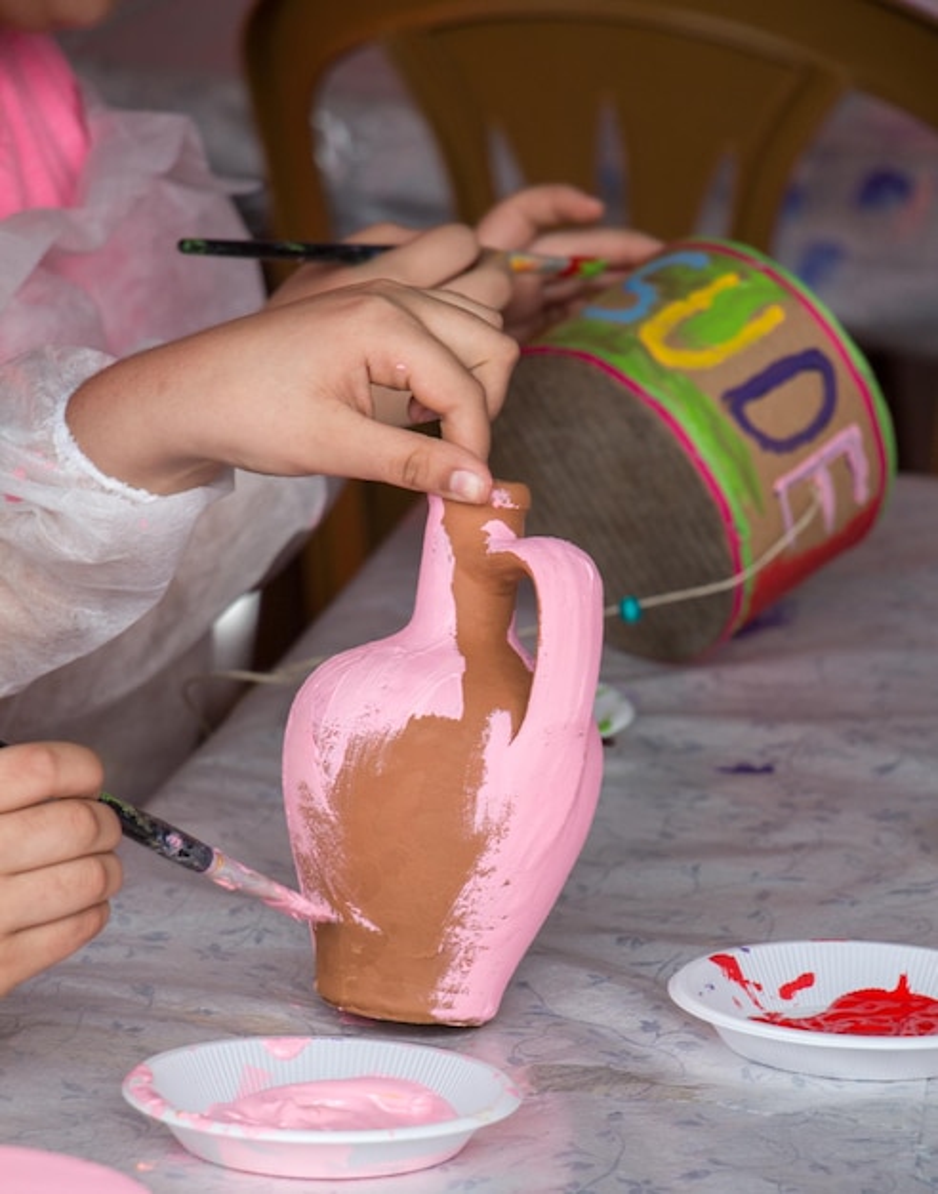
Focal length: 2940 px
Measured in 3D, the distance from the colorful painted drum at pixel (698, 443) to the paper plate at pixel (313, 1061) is four hundred forty-four millimetres.
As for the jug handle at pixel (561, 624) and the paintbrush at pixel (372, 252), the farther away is the paintbrush.
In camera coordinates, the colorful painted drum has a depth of one thousand two hundred eighteen millimetres.
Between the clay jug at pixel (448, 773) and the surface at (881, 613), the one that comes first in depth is the clay jug at pixel (448, 773).
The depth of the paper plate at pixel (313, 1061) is eight hundred forty-six millimetres.
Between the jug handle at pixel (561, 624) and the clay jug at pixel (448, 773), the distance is fifty-six millimetres.
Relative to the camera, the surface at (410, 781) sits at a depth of eight hundred eighty millimetres.
